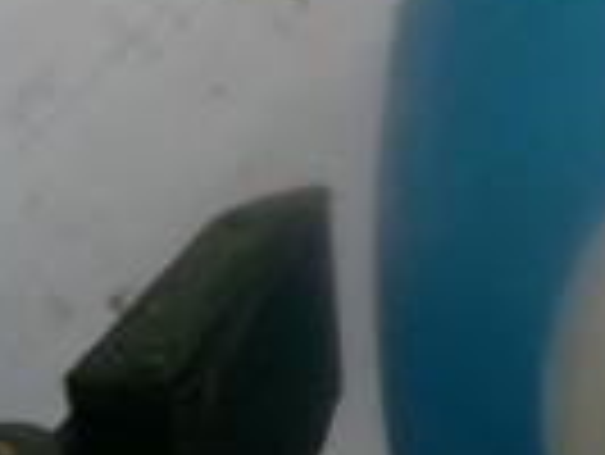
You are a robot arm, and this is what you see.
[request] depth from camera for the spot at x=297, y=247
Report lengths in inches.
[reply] It's about 3.8in away.
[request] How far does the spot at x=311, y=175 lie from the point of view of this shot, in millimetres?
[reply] Looks like 228mm.
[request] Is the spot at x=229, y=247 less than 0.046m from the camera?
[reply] No
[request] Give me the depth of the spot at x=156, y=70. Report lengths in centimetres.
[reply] Maybe 23.3cm.
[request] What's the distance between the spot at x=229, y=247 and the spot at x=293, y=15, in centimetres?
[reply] Close to 14.1cm.
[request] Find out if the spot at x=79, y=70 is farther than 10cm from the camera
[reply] Yes
